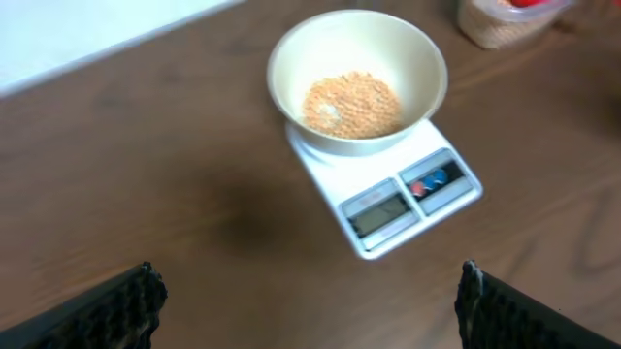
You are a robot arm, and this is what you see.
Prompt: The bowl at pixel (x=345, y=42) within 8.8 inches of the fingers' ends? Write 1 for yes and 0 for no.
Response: 0

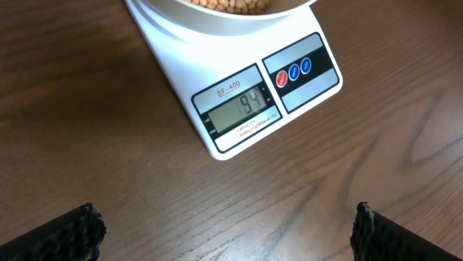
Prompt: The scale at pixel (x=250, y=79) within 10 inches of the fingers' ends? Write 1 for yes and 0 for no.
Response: 1

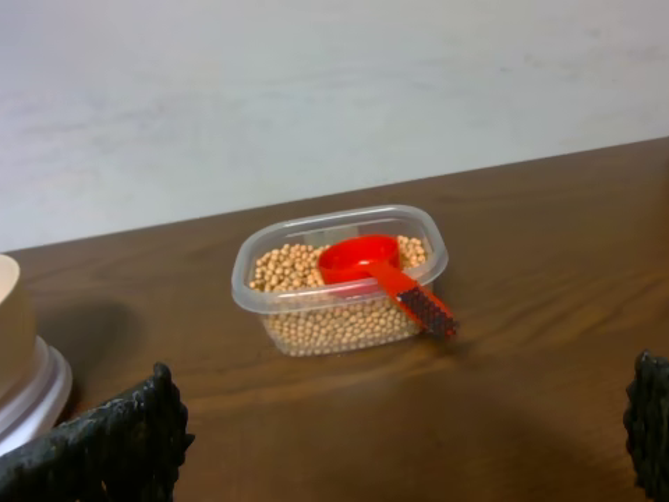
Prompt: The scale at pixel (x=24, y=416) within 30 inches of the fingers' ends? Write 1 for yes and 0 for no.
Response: 1

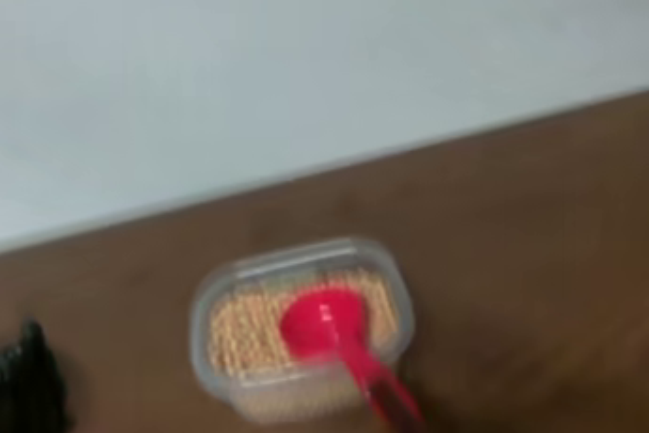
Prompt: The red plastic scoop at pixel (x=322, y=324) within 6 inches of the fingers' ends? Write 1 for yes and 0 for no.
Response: 0

